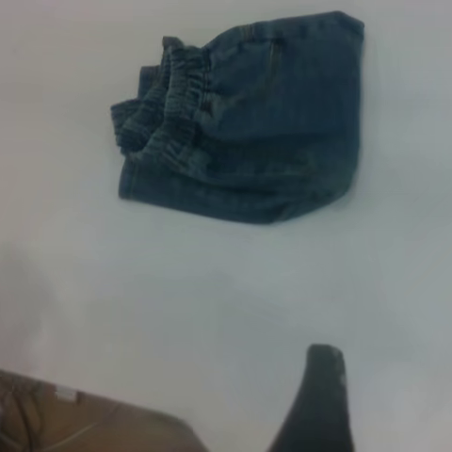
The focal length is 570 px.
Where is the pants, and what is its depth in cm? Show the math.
Pixel: (255, 123)
Edge pixels: (115, 135), (359, 112)
Size in pixels = √((359 - 115)² + (135 - 112)²) = 245 px
Physical size ≈ 28.1 cm
Depth = focal length · physical size / size in pixels = 570 · 28.1 / 245 = 65.4 cm
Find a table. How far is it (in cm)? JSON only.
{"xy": [142, 330], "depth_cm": 60.1}
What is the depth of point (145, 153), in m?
0.635
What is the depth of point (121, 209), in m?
0.656
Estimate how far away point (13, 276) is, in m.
0.656
